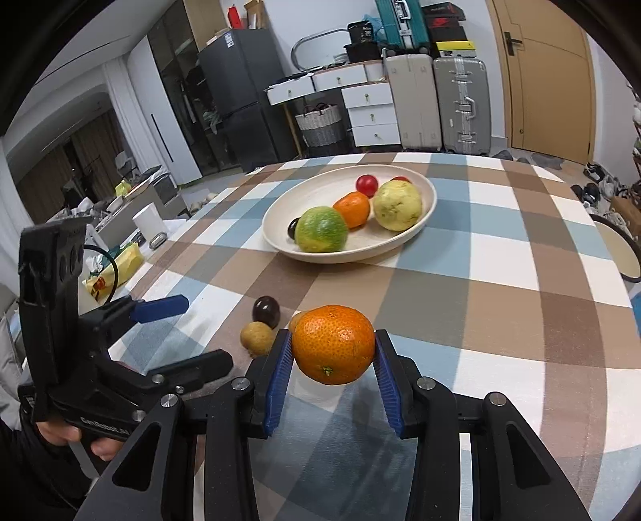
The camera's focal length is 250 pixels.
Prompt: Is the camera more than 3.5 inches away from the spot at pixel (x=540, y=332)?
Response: yes

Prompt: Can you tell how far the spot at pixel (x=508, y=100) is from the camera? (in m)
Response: Looks like 1.173 metres.

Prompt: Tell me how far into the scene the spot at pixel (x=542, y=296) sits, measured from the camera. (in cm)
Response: Roughly 14.2 centimetres.

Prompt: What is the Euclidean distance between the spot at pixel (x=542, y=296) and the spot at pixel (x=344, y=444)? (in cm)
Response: Around 18.1 centimetres, point to point.

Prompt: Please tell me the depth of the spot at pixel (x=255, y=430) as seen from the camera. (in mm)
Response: Looks like 63 millimetres.

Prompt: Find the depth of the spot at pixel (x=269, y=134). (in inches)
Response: Estimated at 70.6 inches.

